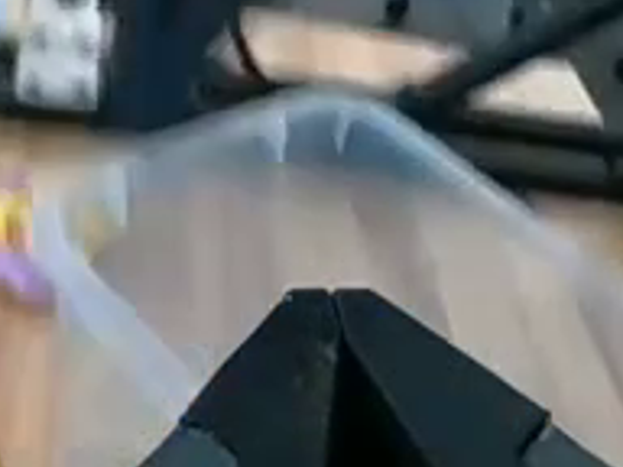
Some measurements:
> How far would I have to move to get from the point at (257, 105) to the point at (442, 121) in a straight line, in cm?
Around 12.8 centimeters.
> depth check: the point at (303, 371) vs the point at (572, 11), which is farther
The point at (572, 11).
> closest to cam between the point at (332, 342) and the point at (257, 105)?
The point at (332, 342).
